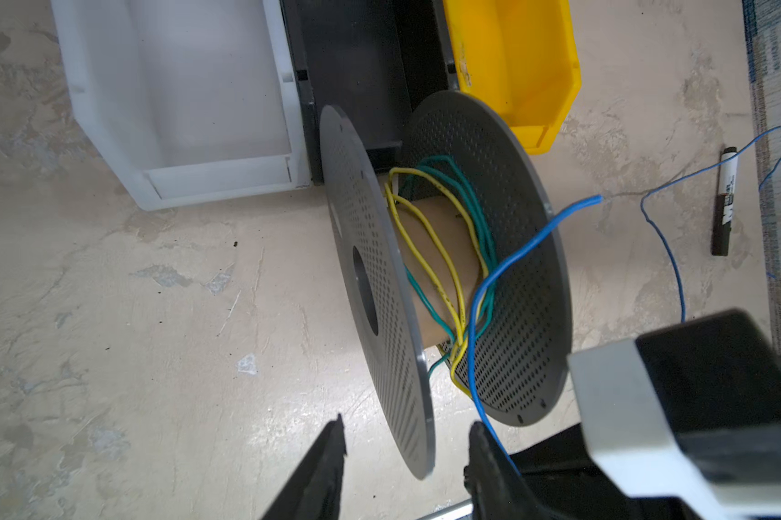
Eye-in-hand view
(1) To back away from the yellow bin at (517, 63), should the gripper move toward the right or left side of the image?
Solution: left
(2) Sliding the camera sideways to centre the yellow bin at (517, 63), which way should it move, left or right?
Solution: right
